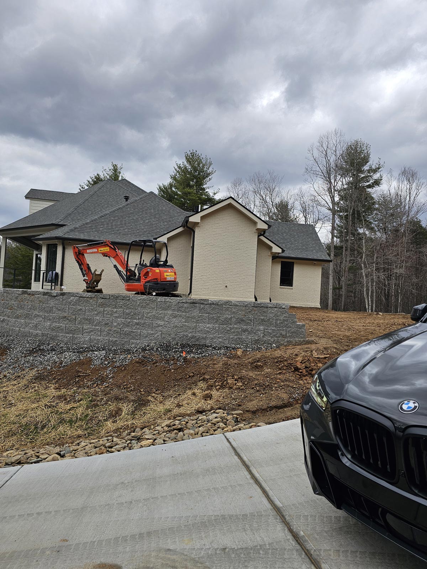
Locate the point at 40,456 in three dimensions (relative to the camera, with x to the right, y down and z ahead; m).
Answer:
(-1.86, 1.85, 3.90)

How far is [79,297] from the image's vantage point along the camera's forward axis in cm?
844

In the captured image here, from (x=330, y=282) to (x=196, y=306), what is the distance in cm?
2016

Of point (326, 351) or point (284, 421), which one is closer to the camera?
point (284, 421)

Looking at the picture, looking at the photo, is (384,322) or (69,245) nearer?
(384,322)

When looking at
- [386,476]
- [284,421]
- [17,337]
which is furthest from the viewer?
[17,337]

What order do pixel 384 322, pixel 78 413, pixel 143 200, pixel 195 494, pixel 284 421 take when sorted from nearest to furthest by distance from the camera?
pixel 195 494 → pixel 284 421 → pixel 78 413 → pixel 384 322 → pixel 143 200

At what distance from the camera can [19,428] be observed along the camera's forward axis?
4.94 metres

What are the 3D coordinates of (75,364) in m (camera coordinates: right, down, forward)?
(-2.77, 1.61, 7.34)

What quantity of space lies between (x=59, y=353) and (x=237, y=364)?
4.11 m

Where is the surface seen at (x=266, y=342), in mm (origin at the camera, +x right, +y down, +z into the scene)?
(1106, 1217, 7613)

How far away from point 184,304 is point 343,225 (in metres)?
25.1

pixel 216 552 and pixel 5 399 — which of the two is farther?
pixel 5 399

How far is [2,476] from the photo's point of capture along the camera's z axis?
10.5ft

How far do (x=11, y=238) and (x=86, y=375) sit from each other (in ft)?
57.0

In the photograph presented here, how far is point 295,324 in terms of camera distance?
7.75m

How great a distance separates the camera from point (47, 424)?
5000 millimetres

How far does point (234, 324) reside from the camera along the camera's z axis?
764cm

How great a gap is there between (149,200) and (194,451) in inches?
712

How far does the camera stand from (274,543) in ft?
6.77

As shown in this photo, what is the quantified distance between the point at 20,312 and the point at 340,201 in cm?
2626

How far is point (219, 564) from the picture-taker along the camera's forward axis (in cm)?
193

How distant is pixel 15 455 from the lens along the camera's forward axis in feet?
13.2
